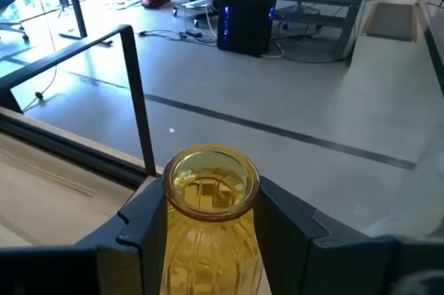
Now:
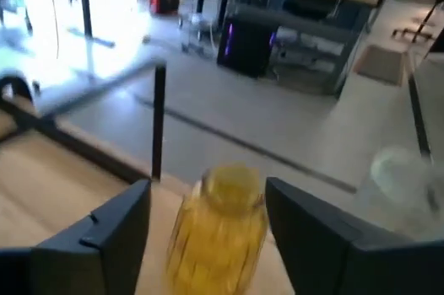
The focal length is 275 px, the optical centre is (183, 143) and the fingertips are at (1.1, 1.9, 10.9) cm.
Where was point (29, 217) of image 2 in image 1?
[18, 236]
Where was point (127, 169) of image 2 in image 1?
[126, 168]
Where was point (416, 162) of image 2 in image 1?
out of view
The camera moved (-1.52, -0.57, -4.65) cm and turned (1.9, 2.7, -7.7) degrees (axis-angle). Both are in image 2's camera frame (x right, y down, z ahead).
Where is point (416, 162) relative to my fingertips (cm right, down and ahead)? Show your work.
In image 1: out of view, so can't triangulate
Estimated depth ≈ 13.3 cm
Right of the camera = (x − centre x) × depth ÷ focal length = (416 − 183) × 13.3 ÷ 275 = 11.3 cm
Down from the camera = (y − centre y) × depth ÷ focal length = (162 − 143) × 13.3 ÷ 275 = 0.9 cm
Offset = (right, down, depth) − fingertips = (11.3, 0.9, 13.3) − (1.1, 1.9, 10.9) = (10.2, -1.0, 2.4) cm
Between the fingers? no
